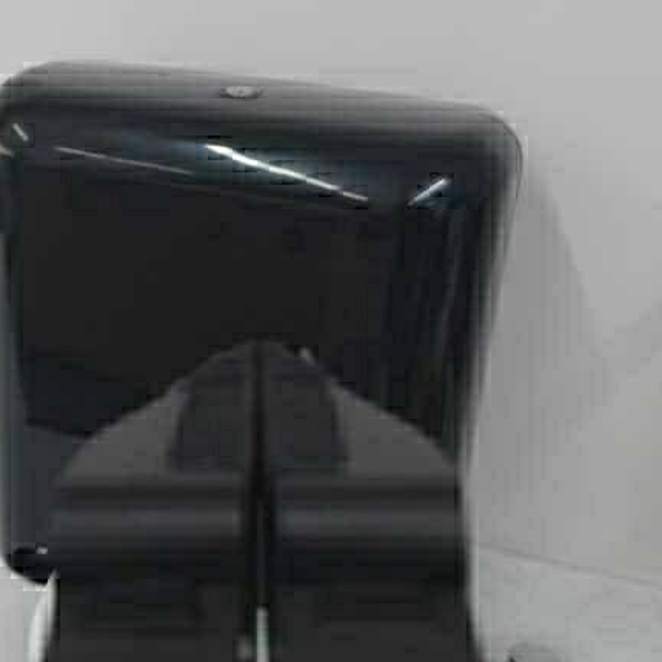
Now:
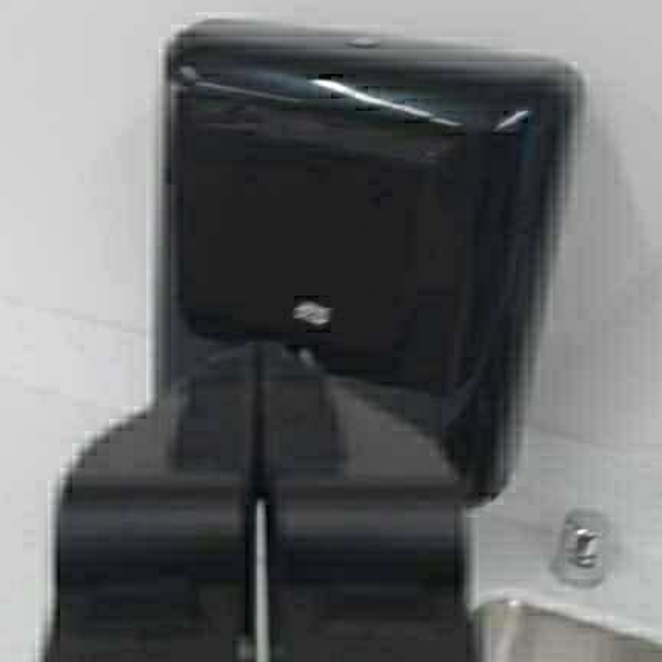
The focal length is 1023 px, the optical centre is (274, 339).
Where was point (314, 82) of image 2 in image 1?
[182, 144]
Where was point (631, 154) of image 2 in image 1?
[570, 222]
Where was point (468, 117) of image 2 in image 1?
[379, 191]
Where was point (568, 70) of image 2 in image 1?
[497, 123]
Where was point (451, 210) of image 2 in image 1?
[359, 303]
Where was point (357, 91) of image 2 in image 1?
[237, 155]
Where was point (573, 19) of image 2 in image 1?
[497, 62]
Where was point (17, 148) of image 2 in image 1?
out of view
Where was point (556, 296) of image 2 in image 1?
[485, 388]
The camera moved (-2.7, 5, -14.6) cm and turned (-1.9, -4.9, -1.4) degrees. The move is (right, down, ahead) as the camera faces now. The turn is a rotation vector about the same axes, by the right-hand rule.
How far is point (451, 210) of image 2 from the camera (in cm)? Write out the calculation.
Match in image 1: (359, 303)
Lens distortion: small
Corrected for the turn = (359, 303) rotated by (1.9, 4.9, 1.4) degrees = (449, 272)
Disparity in y = 272 - 210 = 62 px
Pixels from centre = 272 - 339 = -67 px
Depth = (focal length * move down - pixels from centre * move ahead) / disparity = (1023 * 5 - (-67) * (-14.6)) / 62 = (5115 - 978.2) / 62 = 4136.8 / 62 = 66.7 cm
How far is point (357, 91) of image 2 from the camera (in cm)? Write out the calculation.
Match in image 1: (237, 155)
Lens distortion: small
Corrected for the turn = (237, 155) rotated by (1.9, 4.9, 1.4) degrees = (330, 120)
Disparity in y = 120 - 91 = 29 px
Pixels from centre = 120 - 339 = -219 px
Depth = (focal length * move down - pixels from centre * move ahead) / disparity = (1023 * 5 - (-219) * (-14.6)) / 29 = (5115 - 3197.4) / 29 = 1917.6 / 29 = 66.1 cm
